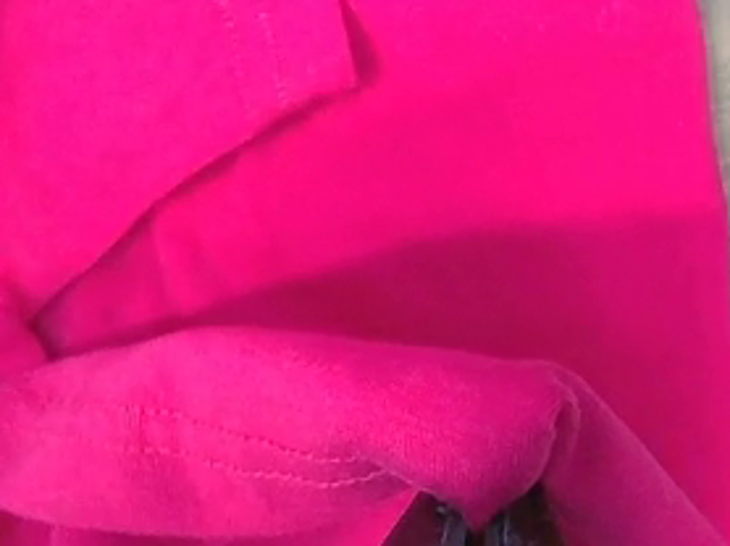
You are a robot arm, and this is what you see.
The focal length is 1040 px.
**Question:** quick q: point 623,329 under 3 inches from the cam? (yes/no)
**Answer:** No

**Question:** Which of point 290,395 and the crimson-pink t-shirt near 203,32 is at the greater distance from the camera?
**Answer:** crimson-pink t-shirt near 203,32

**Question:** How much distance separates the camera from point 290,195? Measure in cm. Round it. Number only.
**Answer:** 22

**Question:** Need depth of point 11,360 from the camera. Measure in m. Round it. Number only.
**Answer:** 0.24

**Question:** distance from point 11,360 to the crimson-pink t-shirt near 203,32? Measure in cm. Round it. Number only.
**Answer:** 8

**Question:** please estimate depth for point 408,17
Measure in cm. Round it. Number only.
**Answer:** 20

